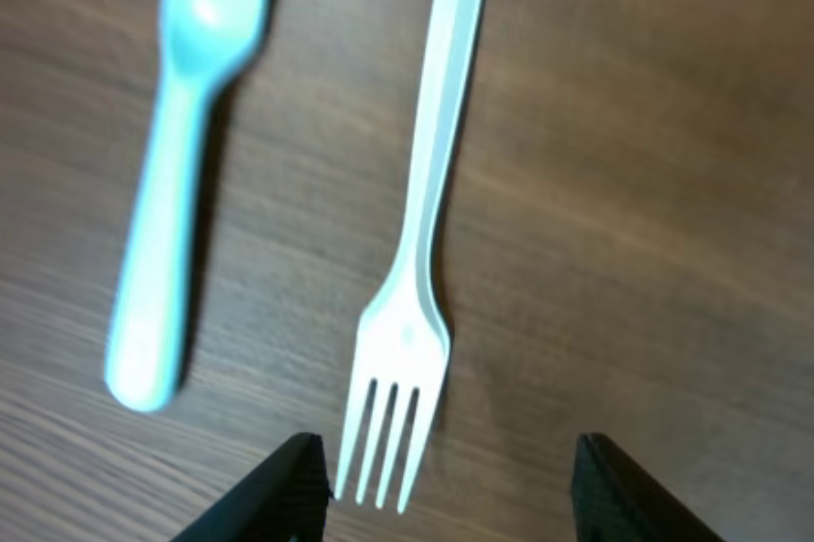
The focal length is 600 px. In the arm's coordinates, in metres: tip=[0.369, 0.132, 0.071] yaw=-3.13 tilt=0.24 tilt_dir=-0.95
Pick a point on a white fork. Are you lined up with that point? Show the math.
White fork: at (404, 338)
Spot straight below the gripper: (489, 307)
Gap right in the picture ~ -0.024 m
Gap up in the picture ~ -0.011 m
Picture right, in the arm's axes = (cos(yaw), sin(yaw)) = (cos(-3.13), sin(-3.13)) = (-1.000, -0.012)
Picture up, in the arm's axes = (-sin(yaw), cos(yaw)) = (0.012, -1.000)
Move = gap right * picture right + gap up * picture up = -0.024 * (-1.000, -0.012) + (-0.011) * (0.012, -1.000) = (0.024, 0.011) m
Target = tip + move = (0.369, 0.132) + (0.024, 0.011) = (0.393, 0.143) m
Length of the move = sqrt(0.024**2 + 0.011**2) = 0.026 m
Lined up (within 0.02 m)? 0.026 >= 0.02, so no
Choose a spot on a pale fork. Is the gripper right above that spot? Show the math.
Pale fork: at (212, 6)
Spot straight below the gripper: (489, 307)
Gap right in the picture ~ -0.071 m
Gap up in the picture ~ 0.077 m
Picture right, in the arm's axes = (cos(yaw), sin(yaw)) = (cos(-3.13), sin(-3.13)) = (-1.000, -0.012)
Picture up, in the arm's axes = (-sin(yaw), cos(yaw)) = (0.012, -1.000)
Move = gap right * picture right + gap up * picture up = -0.071 * (-1.000, -0.012) + 0.077 * (0.012, -1.000) = (0.072, -0.076) m
Target = tip + move = (0.369, 0.132) + (0.072, -0.076) = (0.441, 0.056) m
Length of the move = sqrt(0.072**2 + (-0.076)**2) = 0.105 m
Lined up (within 0.02 m)? 0.105 >= 0.02, so no
